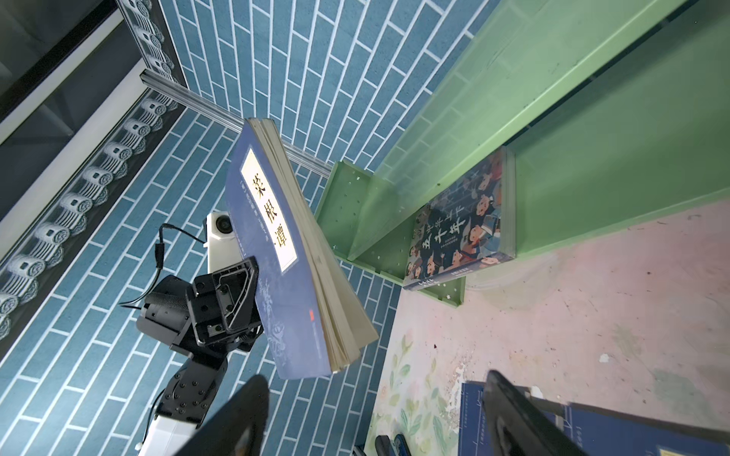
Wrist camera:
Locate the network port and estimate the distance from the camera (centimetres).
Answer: I can't find the network port in this picture.
I want to know how far the cartoon-face book is from the camera. Answer in centimetres.
Answer: ~39.6 centimeters.
